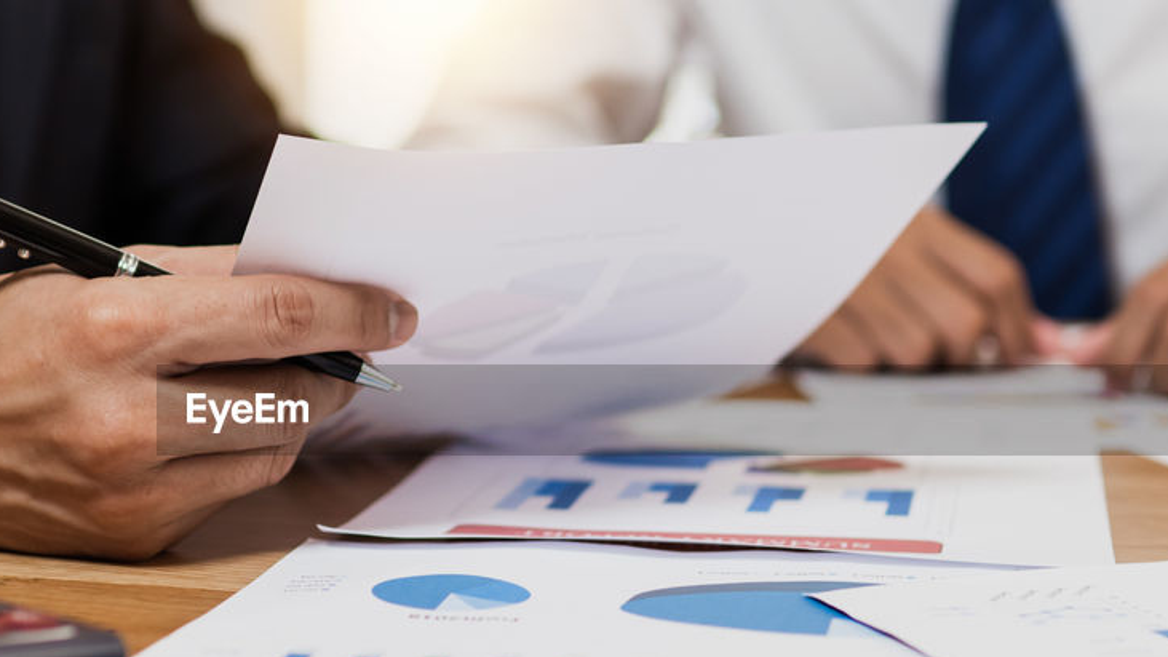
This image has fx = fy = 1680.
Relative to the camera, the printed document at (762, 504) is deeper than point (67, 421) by 6.3 cm.
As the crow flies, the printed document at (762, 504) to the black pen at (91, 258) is 19.3 cm.
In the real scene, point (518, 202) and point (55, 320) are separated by 11.4 cm, point to point.
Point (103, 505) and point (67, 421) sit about 2.2 cm from each other.
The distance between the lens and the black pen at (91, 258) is 41.3 cm.
